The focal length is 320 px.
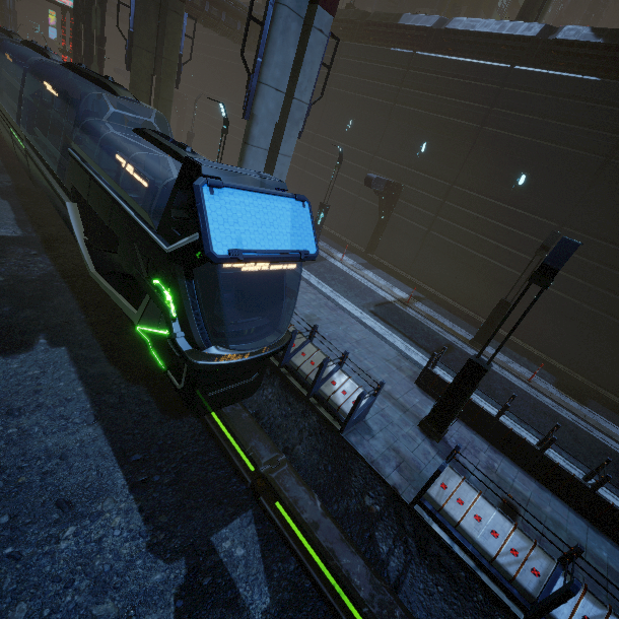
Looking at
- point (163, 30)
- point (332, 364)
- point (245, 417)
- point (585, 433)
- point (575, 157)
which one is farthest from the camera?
point (163, 30)

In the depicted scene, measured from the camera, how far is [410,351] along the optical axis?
1242 centimetres

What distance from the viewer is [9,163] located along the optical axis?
18.2 metres

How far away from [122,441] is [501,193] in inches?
787

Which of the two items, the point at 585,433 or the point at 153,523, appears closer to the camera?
the point at 153,523

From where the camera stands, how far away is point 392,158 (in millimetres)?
21378

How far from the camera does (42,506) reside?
562 cm

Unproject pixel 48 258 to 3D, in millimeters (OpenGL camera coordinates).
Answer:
(-9459, 1868, -11778)

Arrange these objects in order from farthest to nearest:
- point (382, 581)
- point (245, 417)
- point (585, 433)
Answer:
point (585, 433) > point (245, 417) > point (382, 581)

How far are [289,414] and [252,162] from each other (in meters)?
8.52

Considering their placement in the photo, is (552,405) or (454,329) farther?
(454,329)

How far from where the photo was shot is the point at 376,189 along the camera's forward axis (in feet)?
62.3

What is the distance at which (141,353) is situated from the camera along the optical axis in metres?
9.34

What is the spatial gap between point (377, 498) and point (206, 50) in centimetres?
4208

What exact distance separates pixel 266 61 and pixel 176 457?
11.3 m

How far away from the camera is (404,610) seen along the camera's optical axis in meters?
5.42

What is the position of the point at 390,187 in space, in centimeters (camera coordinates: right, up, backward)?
(499, 756, -1991)

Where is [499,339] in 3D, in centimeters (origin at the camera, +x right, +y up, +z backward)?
(984, -153, -1675)

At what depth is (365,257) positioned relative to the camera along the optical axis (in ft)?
71.5

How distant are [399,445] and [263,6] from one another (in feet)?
123

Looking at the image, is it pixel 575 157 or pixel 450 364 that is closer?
pixel 450 364

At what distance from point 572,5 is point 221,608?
7039 centimetres

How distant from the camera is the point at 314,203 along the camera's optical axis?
86.7 feet
